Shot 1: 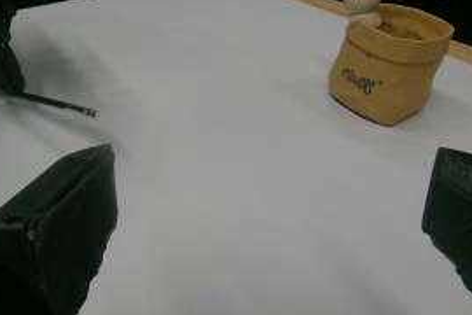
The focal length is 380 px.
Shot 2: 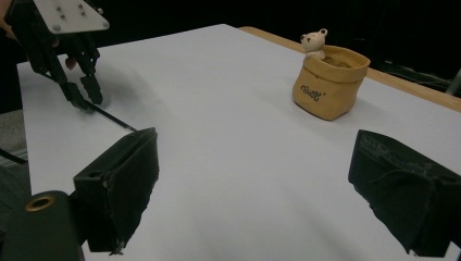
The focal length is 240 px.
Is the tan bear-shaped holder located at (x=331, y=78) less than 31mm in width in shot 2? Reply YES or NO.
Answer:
NO
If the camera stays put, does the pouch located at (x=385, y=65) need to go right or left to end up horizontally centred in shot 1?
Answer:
left
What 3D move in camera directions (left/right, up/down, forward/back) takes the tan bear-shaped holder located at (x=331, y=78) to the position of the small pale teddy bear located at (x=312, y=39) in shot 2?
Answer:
left by 21mm, up by 49mm, forward by 4mm
